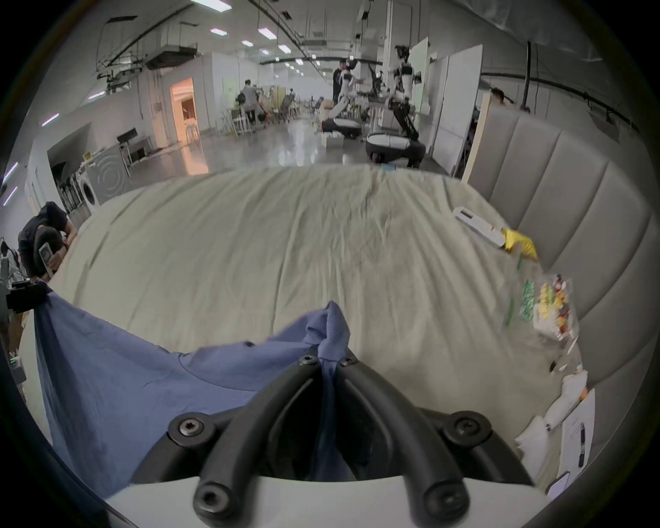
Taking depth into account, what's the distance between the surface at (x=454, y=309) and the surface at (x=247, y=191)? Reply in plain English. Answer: The surface at (x=247, y=191) lies at a distance from the surface at (x=454, y=309) of about 53.2 centimetres.
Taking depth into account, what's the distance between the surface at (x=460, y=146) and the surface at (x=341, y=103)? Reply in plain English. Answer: The surface at (x=341, y=103) lies at a distance from the surface at (x=460, y=146) of about 219.1 centimetres.
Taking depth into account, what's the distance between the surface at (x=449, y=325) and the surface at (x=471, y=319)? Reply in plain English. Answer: The surface at (x=471, y=319) lies at a distance from the surface at (x=449, y=325) of about 4.4 centimetres.
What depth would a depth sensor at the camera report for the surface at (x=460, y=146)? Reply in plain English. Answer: The surface at (x=460, y=146) lies at roughly 162.6 centimetres from the camera.
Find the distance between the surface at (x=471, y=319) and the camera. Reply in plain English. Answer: The depth of the surface at (x=471, y=319) is 22.9 centimetres.
